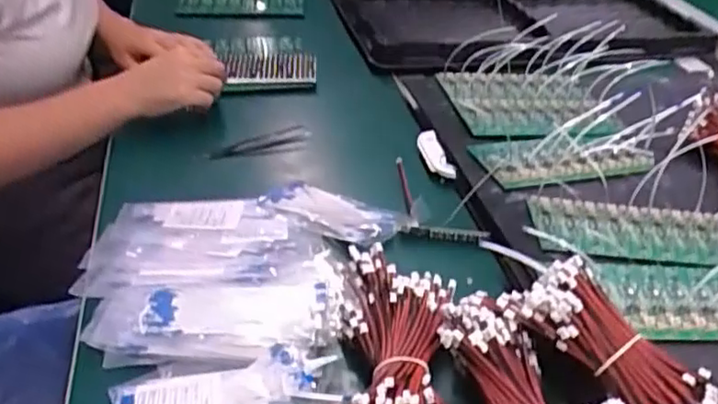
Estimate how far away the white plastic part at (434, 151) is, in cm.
71.1
